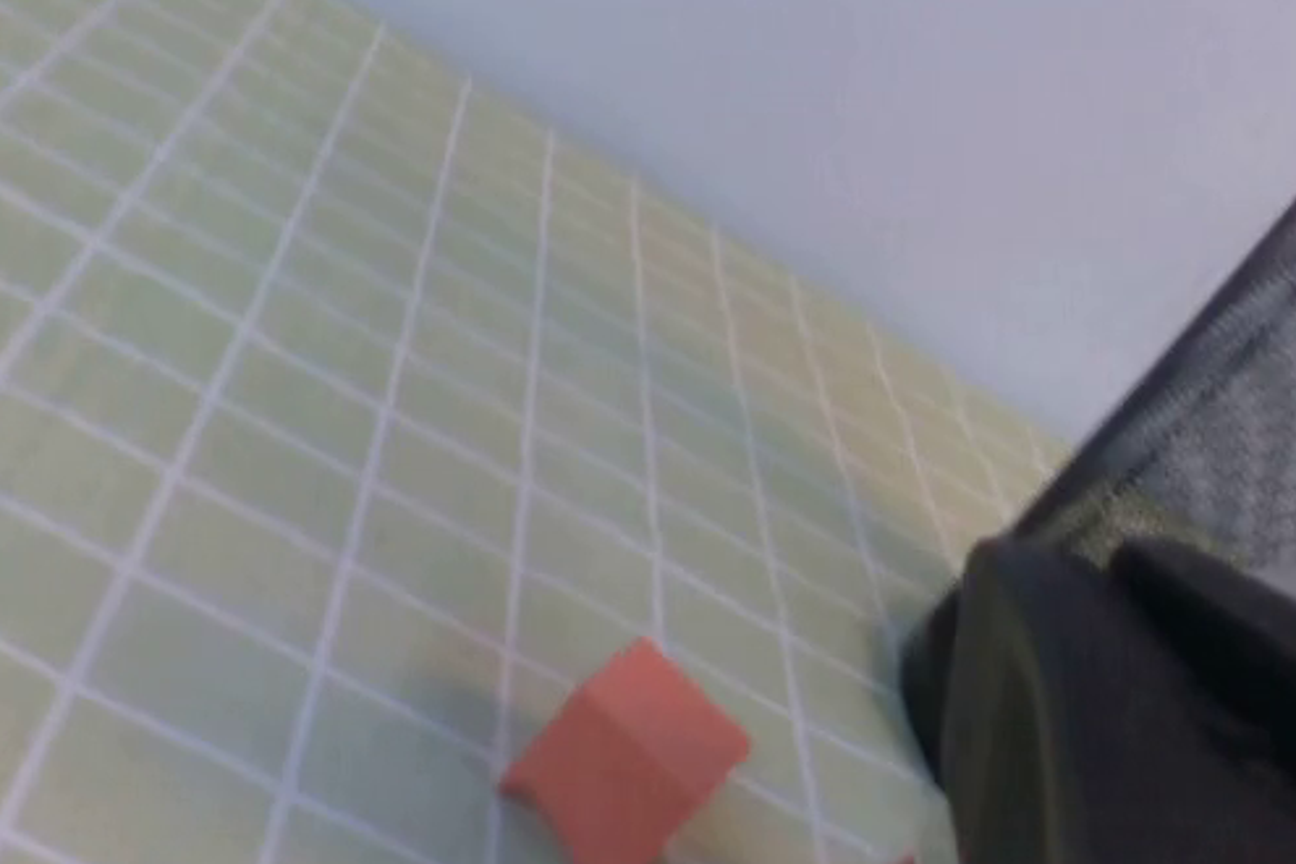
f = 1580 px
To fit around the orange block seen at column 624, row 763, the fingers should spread 4.7 centimetres.
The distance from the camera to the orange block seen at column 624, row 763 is 34.6 centimetres.
